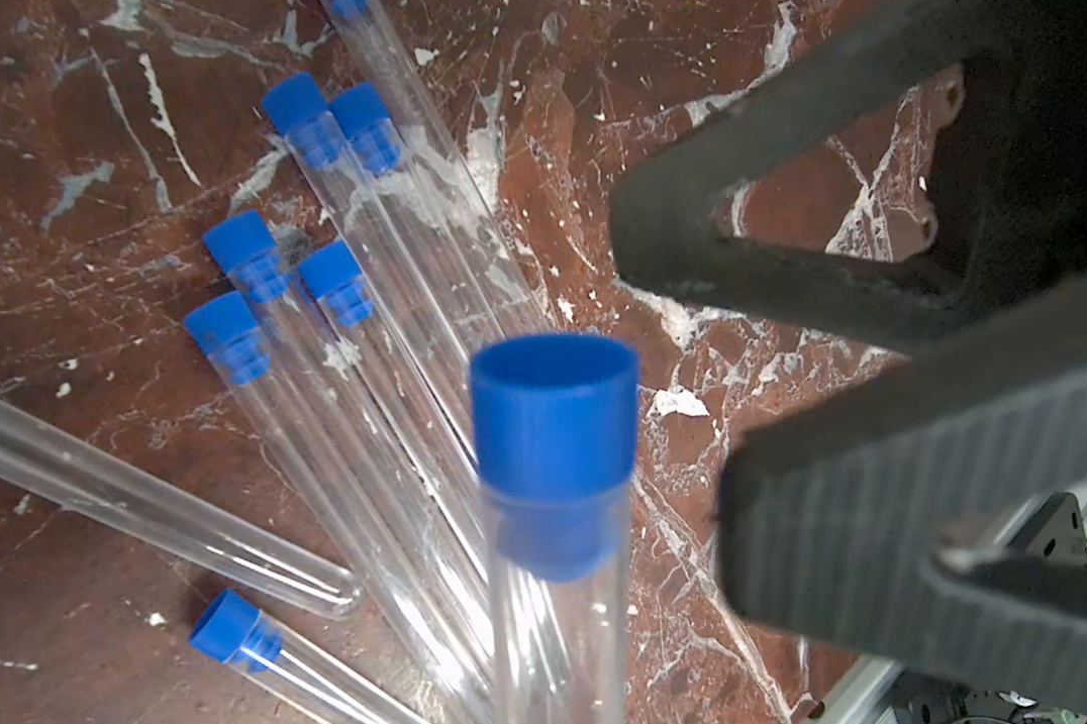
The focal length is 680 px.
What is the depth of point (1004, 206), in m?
0.11
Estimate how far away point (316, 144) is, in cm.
18.8
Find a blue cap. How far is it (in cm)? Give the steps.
Location: (232, 635)
Edge pixels: (204, 613), (276, 661)
Size in the image = sqrt((276 - 204)^2 + (661 - 613)^2) = 87 px
Actual size: about 2.2 cm
Depth = focal length * actual size / size in the image = 680 * 2.2 / 87 = 17.2 cm
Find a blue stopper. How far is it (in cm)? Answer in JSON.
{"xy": [333, 277], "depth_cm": 19.0}
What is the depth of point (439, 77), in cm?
22.0
